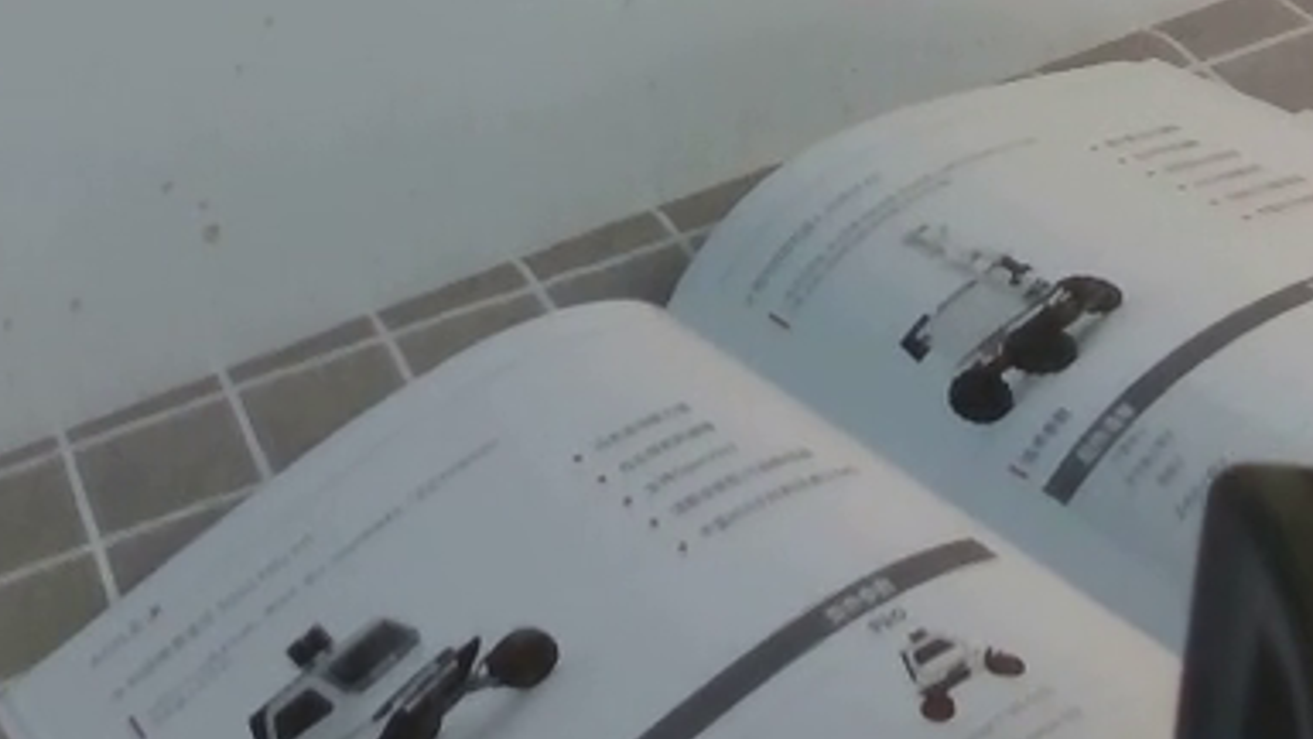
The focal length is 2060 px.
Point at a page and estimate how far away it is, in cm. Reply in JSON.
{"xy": [682, 641], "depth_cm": 47.4}
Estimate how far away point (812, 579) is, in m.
0.481
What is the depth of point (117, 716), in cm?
51.0
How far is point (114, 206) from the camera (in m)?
0.604
